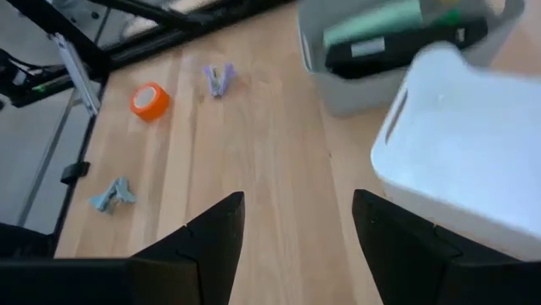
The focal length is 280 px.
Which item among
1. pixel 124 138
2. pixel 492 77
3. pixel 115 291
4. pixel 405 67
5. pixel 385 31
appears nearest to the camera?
pixel 115 291

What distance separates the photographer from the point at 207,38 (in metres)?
0.520

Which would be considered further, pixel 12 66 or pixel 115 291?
pixel 12 66

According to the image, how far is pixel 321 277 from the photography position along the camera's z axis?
0.268m

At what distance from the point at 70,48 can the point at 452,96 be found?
0.621m

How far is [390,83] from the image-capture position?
0.285 meters

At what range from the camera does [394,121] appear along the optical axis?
0.766 ft

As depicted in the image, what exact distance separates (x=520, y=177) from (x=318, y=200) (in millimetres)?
184

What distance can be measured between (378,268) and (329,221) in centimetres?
20.9

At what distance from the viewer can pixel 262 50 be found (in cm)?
44.8

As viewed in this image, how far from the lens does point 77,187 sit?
45.6cm

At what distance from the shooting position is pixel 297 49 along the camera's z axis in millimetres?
420

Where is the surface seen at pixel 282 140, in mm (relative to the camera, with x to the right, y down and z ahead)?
(16, -16, 356)

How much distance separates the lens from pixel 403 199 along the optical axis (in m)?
0.233

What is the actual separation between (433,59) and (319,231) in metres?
0.196

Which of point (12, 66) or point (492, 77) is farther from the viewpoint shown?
point (12, 66)

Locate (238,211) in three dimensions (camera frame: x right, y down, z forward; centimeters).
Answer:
(-1.0, 1.9, 9.0)

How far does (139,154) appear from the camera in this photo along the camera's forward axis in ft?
1.438

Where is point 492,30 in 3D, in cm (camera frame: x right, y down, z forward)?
(20.7, -11.3, 25.2)

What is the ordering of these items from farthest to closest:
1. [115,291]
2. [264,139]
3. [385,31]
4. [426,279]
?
1. [264,139]
2. [385,31]
3. [426,279]
4. [115,291]

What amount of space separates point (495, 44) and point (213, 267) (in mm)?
314

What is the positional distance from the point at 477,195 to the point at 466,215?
0.083 metres

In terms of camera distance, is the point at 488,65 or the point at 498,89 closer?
the point at 498,89
